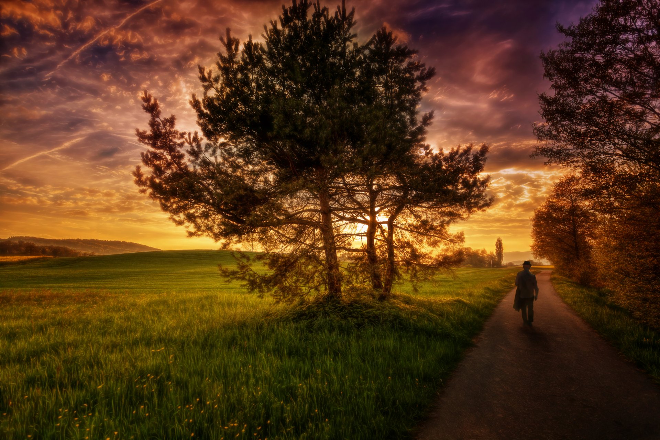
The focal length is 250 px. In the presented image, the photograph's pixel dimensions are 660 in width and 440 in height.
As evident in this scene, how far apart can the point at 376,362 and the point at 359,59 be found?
8.86 m

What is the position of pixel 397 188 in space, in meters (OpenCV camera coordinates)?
(2.41, -1.11, 8.94)

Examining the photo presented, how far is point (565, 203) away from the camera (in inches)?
918

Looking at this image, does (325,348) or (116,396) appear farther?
(325,348)

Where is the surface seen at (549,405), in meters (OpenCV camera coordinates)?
(3.36, 2.84, 3.85)

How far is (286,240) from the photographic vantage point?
860cm

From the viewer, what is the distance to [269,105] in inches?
269

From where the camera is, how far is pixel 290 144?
7.35 metres

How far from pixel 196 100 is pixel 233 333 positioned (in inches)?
281

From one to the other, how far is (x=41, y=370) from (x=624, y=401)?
10.4 metres

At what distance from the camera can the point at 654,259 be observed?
797 centimetres

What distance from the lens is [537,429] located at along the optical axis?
10.8 feet

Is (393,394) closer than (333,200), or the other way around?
(393,394)

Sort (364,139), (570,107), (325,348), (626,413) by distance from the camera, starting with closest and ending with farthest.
(626,413)
(325,348)
(364,139)
(570,107)

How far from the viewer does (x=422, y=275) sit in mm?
9992

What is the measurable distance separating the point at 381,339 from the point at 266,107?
6.81 meters

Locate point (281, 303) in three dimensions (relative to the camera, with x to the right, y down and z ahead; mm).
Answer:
(-2106, 3598, 10844)

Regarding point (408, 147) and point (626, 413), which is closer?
point (626, 413)

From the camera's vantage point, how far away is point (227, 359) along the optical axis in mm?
5246

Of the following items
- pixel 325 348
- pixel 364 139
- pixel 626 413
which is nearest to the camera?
pixel 626 413

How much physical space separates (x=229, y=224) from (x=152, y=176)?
2.72 metres

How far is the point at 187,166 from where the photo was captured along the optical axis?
781cm

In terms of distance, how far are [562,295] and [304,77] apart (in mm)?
20512
